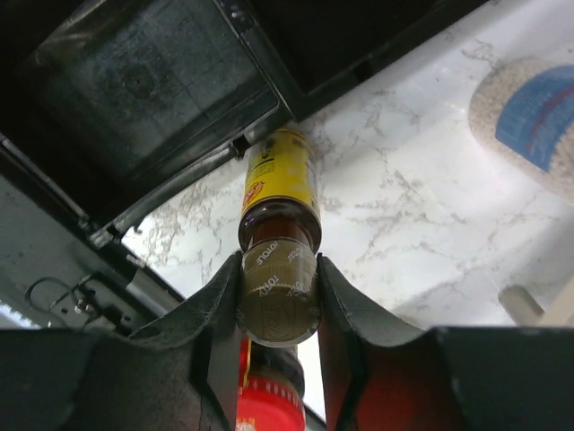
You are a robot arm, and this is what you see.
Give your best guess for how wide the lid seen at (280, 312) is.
2.6 cm.
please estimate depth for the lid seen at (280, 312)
11.7 cm.
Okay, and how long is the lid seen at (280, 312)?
3.9 cm.
